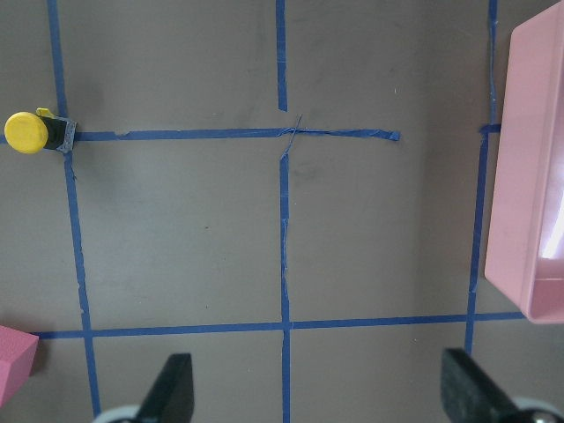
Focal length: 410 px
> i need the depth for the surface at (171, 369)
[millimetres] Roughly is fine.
131 mm
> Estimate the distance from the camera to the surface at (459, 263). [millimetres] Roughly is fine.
504 mm
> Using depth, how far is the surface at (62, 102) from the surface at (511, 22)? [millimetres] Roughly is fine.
506 mm
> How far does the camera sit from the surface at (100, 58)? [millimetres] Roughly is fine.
441 mm
